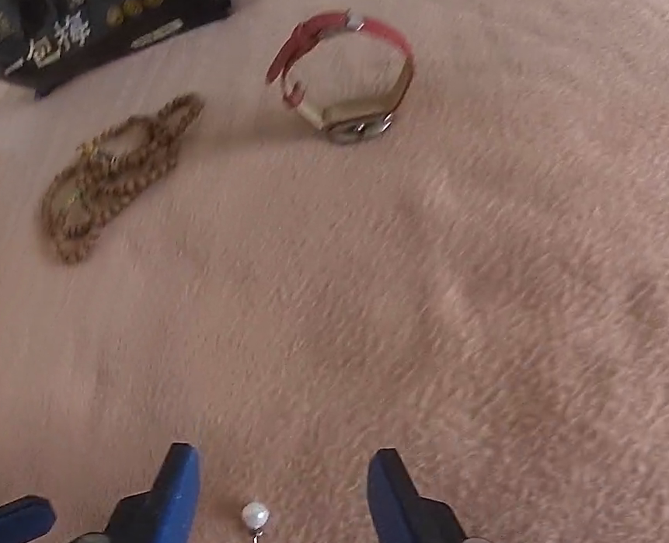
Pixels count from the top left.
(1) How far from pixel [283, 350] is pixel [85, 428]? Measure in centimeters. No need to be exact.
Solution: About 10 centimetres
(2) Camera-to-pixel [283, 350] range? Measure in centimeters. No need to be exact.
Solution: About 17 centimetres
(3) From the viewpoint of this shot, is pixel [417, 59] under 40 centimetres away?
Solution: Yes
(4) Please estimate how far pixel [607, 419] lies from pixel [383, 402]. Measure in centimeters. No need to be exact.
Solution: About 8 centimetres
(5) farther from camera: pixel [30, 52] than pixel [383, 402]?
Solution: Yes
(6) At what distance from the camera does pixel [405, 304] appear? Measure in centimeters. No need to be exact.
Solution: About 17 centimetres
